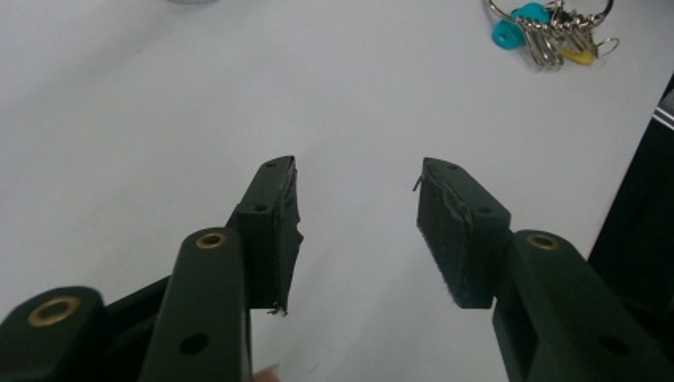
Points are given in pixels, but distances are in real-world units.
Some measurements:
[INFO] point-to-point distance the spot at pixel (x=331, y=285)–the spot at pixel (x=48, y=148): 0.158 m
[INFO] camera depth of the spot at pixel (x=353, y=180): 0.190 m
[INFO] depth reading for the spot at pixel (x=326, y=29): 0.226 m
[INFO] the spot at pixel (x=229, y=46) depth estimate: 0.210 m
[INFO] the spot at pixel (x=229, y=46) to the spot at pixel (x=353, y=180) dist: 0.113 m
[INFO] closer to camera (the spot at pixel (x=48, y=148) vs the spot at pixel (x=569, y=228)): the spot at pixel (x=48, y=148)
[INFO] measured depth of the spot at pixel (x=407, y=202): 0.190 m
